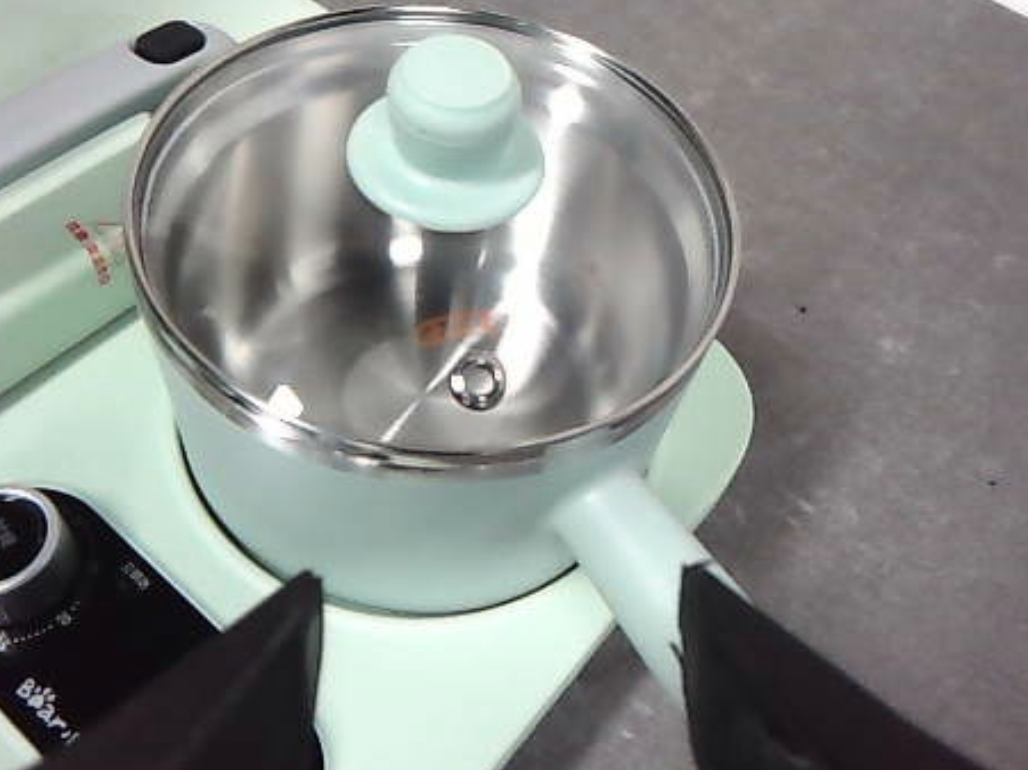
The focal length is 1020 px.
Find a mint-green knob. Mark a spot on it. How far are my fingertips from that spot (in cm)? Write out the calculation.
Where the fingertips would meet: at (507, 602), depth: about 12.3 cm
Mint-green knob: at (443, 153), depth: about 24.0 cm
Forward = object depth - fingertip depth = 24.0 - 12.3 = 11.7 cm
Right of the fingertips: about -1.4 cm
Down from the fingertips: about -7.7 cm
Distance = sqrt(forward^2 + right^2 + down^2) = sqrt(11.7^2 + (-1.4)^2 + (-7.7)^2) = 14.1 cm
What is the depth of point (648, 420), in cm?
24.8
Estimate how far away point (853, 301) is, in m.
0.463
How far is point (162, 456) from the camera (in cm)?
31.6
